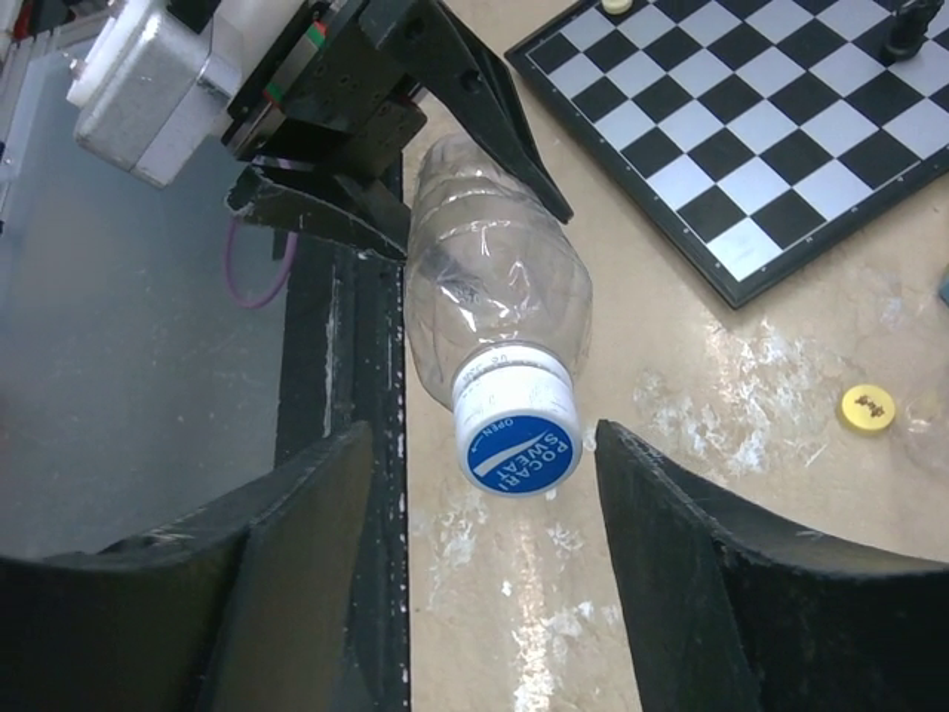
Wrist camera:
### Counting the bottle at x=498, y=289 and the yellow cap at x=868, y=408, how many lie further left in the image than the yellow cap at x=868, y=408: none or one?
One

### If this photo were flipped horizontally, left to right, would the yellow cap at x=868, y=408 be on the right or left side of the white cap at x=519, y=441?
Left

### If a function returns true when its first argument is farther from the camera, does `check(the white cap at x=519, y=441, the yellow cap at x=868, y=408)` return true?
No

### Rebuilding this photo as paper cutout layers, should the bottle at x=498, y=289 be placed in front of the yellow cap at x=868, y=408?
Yes

